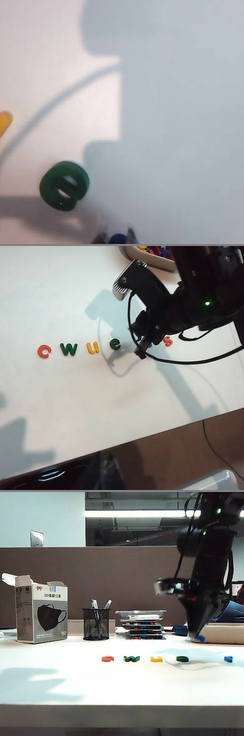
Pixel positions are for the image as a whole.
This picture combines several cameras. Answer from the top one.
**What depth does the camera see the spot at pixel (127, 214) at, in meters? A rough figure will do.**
0.15 meters

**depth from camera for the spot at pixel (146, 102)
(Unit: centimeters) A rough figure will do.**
14 centimeters

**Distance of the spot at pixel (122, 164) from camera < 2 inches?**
no

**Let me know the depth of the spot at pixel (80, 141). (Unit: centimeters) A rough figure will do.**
14 centimeters

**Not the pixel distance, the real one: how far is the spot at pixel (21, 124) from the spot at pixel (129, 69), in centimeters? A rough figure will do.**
6 centimeters

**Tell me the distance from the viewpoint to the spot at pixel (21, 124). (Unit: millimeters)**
144 millimeters

